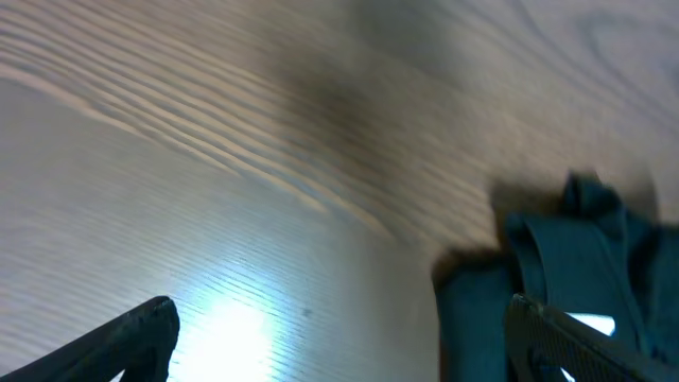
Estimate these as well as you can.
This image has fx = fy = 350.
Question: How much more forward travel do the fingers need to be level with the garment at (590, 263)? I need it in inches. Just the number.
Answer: 4.8

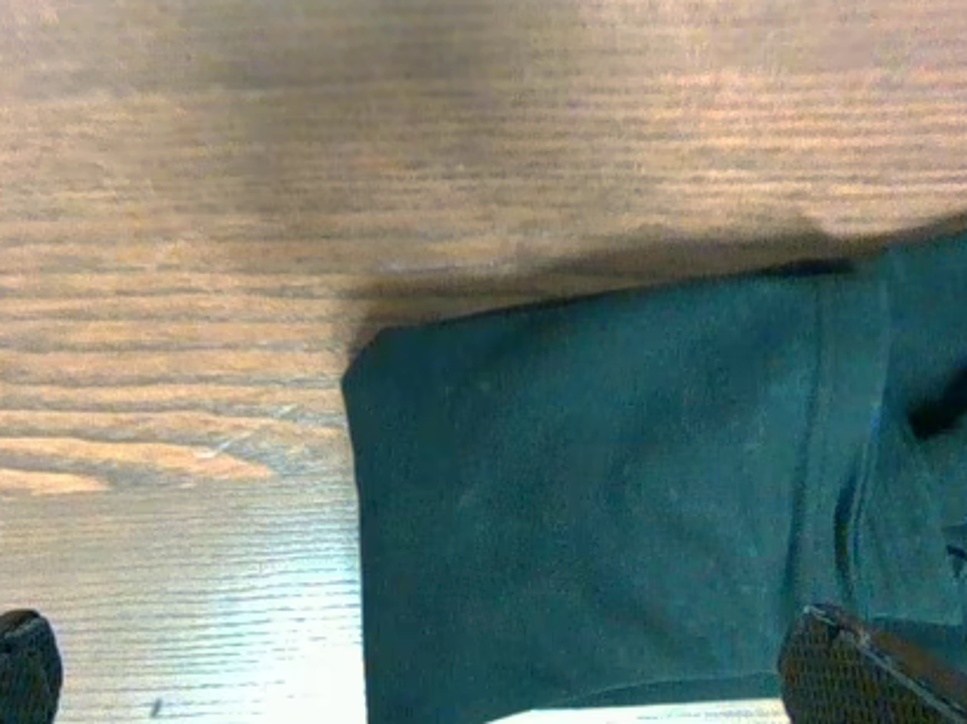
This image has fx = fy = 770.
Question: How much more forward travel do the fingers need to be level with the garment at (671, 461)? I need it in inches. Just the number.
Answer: 5.5

